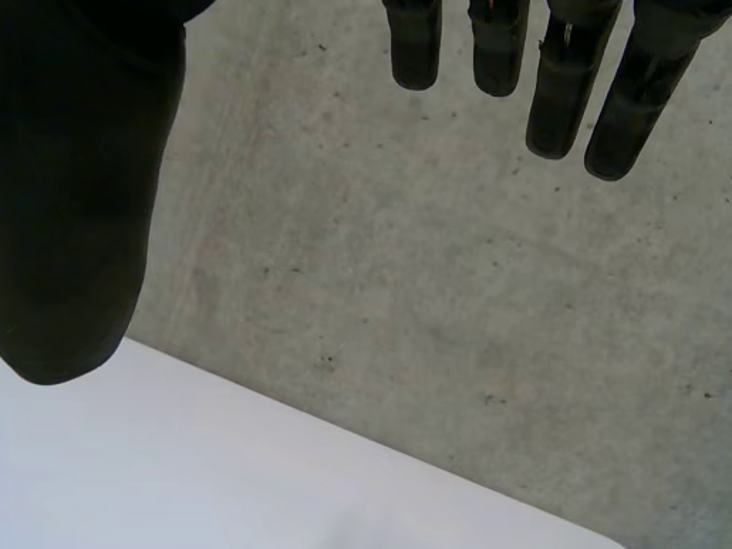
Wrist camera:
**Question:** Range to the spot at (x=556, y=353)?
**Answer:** 65.2 cm

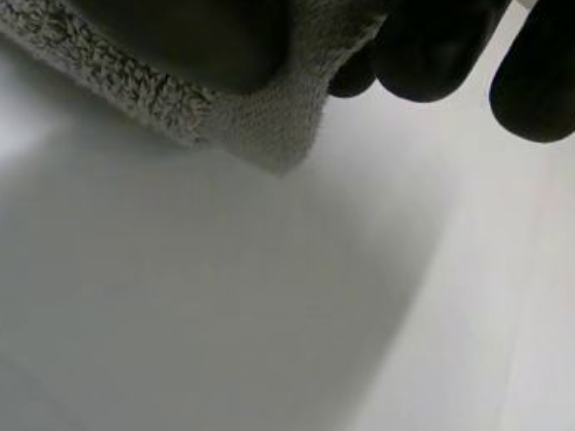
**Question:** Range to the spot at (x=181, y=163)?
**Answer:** 17.4 cm

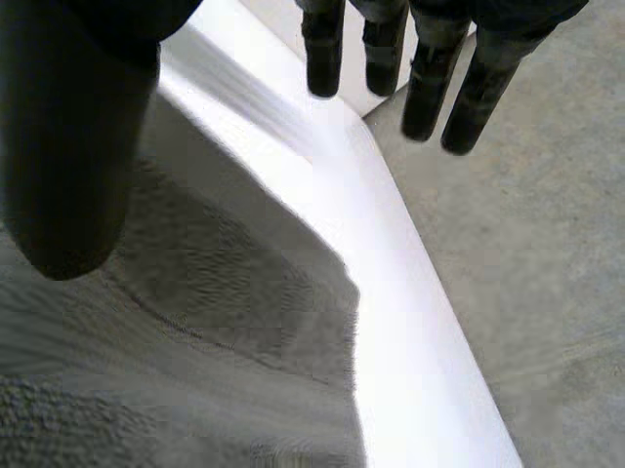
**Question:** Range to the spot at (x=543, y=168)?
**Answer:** 58.4 cm

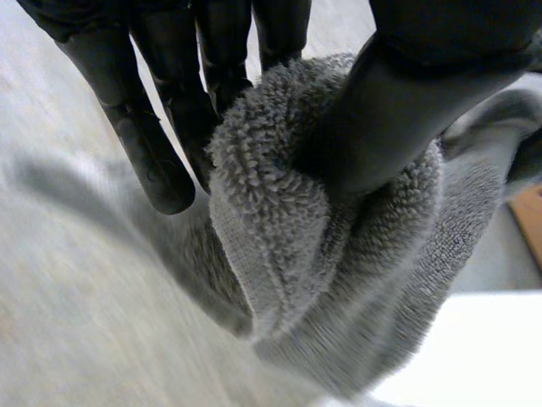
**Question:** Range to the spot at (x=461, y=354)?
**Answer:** 60.9 cm

